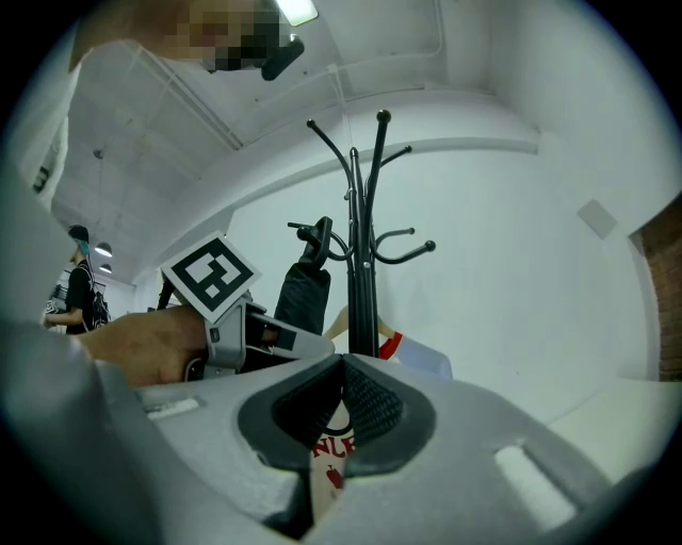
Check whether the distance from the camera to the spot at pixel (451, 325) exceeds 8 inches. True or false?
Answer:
True
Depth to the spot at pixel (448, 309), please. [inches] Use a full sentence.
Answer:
The spot at pixel (448, 309) lies at roughly 19.9 inches from the camera.
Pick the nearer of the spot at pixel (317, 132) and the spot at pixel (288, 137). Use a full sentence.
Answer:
Between the spot at pixel (317, 132) and the spot at pixel (288, 137), the lens is nearest to the spot at pixel (317, 132).
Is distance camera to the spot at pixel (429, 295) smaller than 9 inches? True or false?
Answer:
False
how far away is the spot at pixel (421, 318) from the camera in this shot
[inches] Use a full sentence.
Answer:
By my estimate, the spot at pixel (421, 318) is 20.8 inches from the camera.
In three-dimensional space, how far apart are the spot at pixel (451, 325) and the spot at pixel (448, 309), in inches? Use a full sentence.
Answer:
A string stretched from the spot at pixel (451, 325) to the spot at pixel (448, 309) would measure 2.3 inches.
